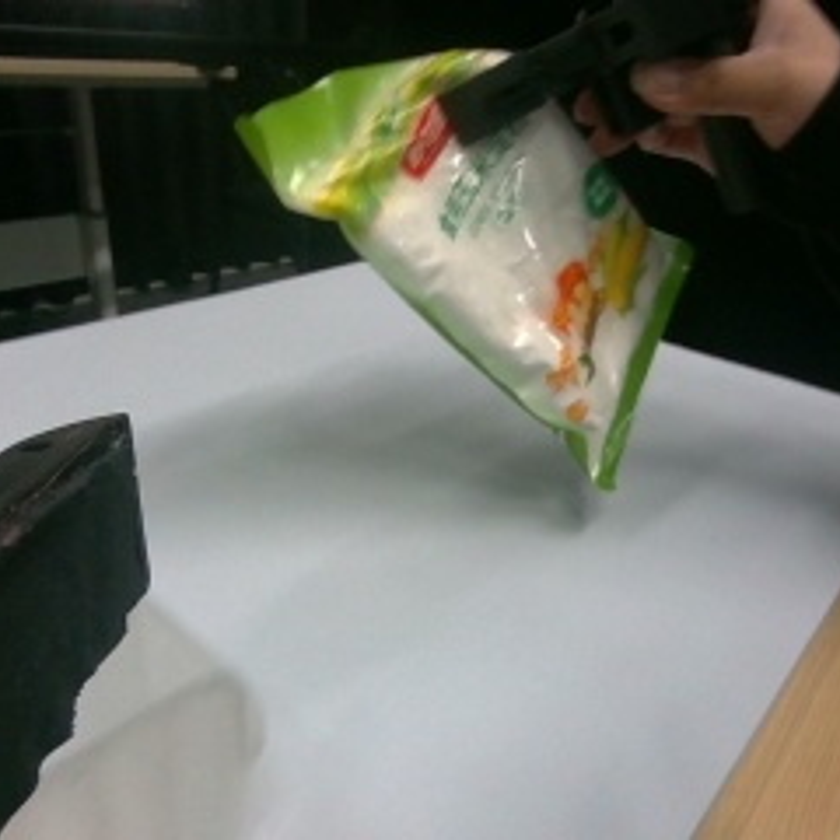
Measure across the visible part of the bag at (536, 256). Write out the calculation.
Actual size ~ 20.0 cm
Edges: (333, 73), (651, 359)
Apparent size = sqrt((651 - 333)**2 + (359 - 73)**2) = 428 px
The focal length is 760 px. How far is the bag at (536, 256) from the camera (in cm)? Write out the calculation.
Distance = focal length * actual size / apparent size = 760 * 20.0 / 428 = 35.5 cm
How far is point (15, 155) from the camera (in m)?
1.719
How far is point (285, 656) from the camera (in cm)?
27.9
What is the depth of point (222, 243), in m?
2.577
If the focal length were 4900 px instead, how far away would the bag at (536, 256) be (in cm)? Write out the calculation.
Distance = focal length * actual size / apparent size = 4900 * 20.0 / 428 = 229.0 cm
